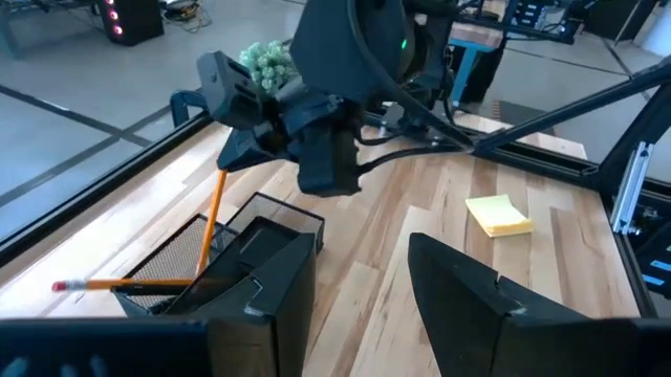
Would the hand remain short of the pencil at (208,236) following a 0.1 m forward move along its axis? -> Yes
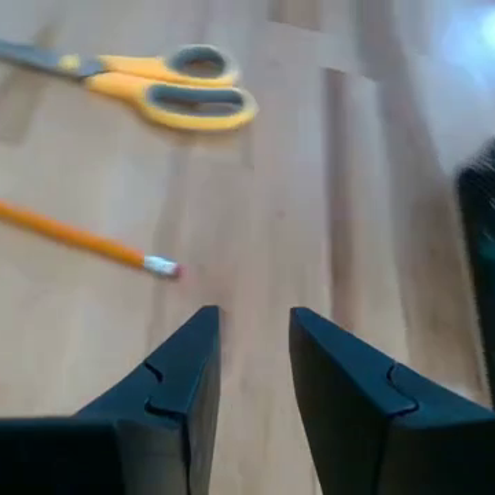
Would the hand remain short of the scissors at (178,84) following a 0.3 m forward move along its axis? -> No
